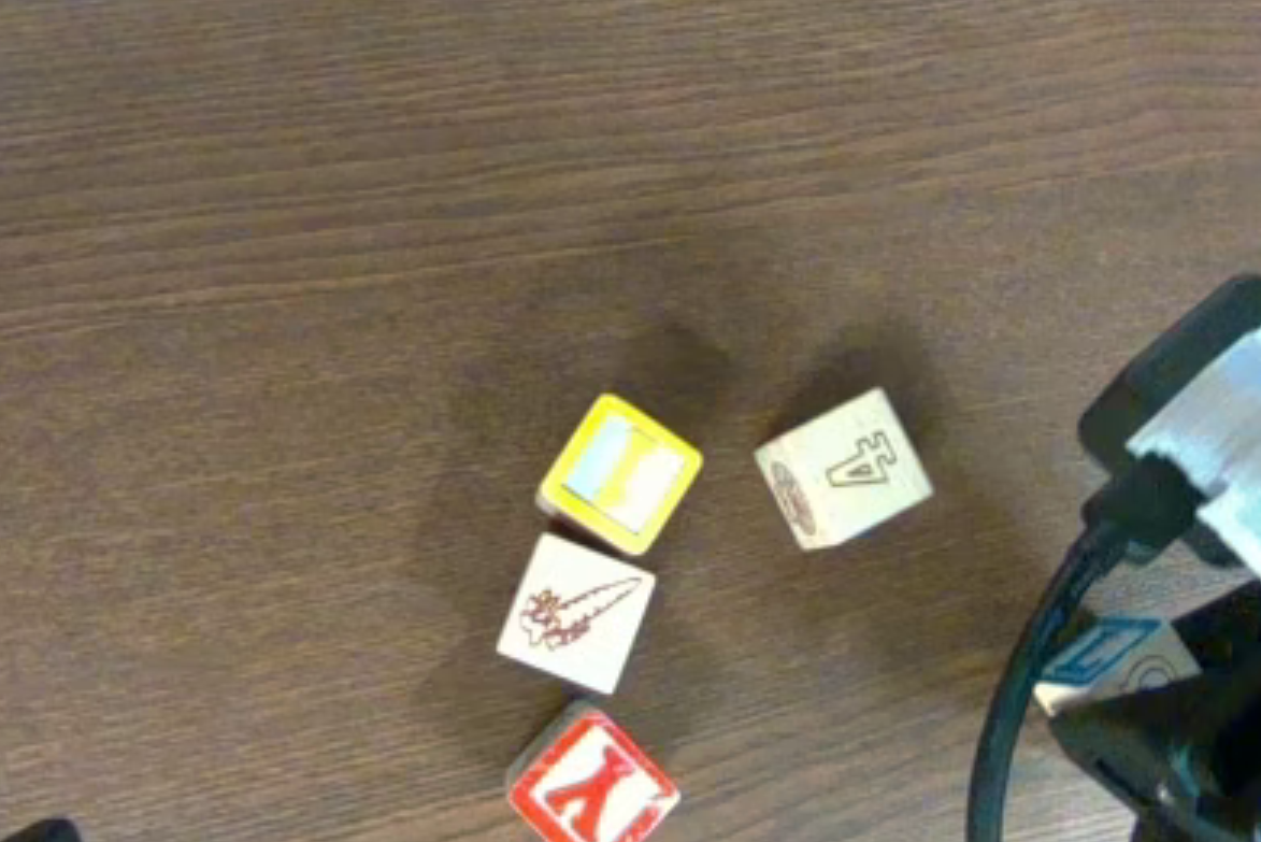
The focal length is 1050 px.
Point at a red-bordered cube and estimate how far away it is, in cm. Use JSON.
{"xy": [595, 795], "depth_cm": 24.5}
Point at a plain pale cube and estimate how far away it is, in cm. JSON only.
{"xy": [846, 479], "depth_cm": 26.0}
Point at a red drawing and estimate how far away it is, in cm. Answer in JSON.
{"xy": [553, 630], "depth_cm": 24.8}
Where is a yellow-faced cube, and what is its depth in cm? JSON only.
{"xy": [624, 472], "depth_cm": 25.3}
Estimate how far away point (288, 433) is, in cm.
27.6
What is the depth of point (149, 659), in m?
0.266
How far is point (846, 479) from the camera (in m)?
0.260
